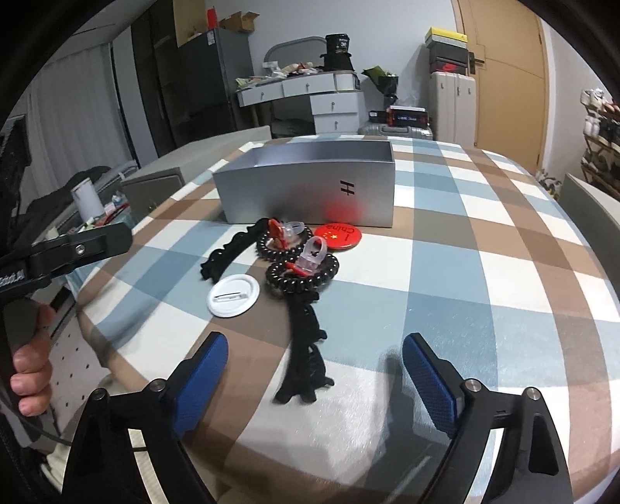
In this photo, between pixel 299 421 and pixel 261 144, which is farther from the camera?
pixel 261 144

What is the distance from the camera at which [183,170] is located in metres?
0.41

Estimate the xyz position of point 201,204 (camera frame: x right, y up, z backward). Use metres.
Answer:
(-0.175, 0.097, -0.323)

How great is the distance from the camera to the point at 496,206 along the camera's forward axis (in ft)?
0.76

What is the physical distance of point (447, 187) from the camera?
0.28 meters

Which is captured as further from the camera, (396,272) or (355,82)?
(355,82)

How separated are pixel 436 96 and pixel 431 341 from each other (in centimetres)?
166.0

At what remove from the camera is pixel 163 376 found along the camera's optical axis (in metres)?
0.12

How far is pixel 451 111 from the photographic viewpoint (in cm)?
110.8

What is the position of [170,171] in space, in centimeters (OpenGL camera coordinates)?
(-32.2, 21.4, -42.1)

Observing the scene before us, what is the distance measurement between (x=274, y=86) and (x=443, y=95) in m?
1.19

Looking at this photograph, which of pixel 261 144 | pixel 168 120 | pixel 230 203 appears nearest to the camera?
pixel 230 203

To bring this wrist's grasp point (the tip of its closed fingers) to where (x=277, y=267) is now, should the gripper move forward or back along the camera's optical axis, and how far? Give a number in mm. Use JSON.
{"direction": "forward", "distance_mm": 43}

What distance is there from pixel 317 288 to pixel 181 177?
1.420 ft

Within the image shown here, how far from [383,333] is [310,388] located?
54 millimetres

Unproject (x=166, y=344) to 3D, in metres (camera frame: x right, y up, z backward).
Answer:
(-0.108, -0.055, -0.141)

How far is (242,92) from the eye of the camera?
1472 millimetres

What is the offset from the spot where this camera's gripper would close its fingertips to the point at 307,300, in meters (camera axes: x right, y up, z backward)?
(-0.007, 0.016, -0.024)

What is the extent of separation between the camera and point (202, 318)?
0.519 ft

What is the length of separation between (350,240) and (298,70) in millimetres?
1883

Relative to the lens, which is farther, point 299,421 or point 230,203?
point 230,203

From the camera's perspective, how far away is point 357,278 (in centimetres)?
17.1

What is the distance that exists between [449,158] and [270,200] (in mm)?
370

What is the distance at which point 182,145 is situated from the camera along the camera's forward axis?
1982 mm

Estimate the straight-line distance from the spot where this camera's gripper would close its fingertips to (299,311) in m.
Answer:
0.02

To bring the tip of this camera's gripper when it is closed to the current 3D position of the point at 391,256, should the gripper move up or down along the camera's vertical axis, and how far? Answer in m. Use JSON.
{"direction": "up", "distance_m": 0.047}

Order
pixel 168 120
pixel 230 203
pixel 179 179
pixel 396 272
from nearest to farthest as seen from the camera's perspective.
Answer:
pixel 396 272, pixel 230 203, pixel 179 179, pixel 168 120
